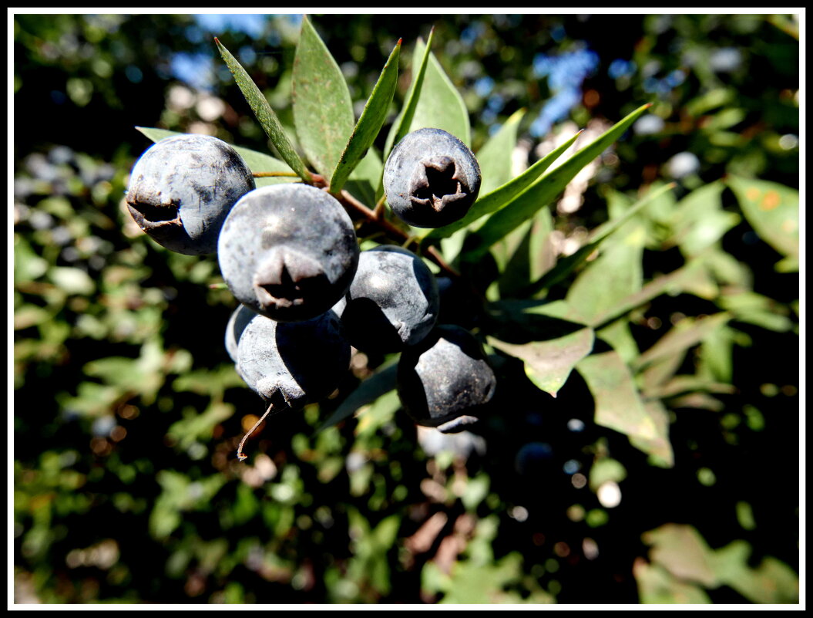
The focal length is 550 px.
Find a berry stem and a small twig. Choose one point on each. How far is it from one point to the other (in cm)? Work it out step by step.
Berry stem: at (393, 230), depth: about 5.3 cm
Small twig: at (250, 431), depth: about 4.3 cm
Difference across the image: about 2.0 cm
Depth difference = 5.3 - 4.3 = 1.0 cm
Distance = sqrt(difference across the image^2 + depth difference^2) = sqrt(2.0^2 + 1.0^2) = 2.2 cm
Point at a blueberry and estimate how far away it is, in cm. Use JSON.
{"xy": [289, 251], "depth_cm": 3.8}
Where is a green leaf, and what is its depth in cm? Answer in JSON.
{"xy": [545, 188], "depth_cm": 4.7}
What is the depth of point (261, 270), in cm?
3.7
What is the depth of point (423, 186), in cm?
4.0
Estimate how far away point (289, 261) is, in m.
0.037
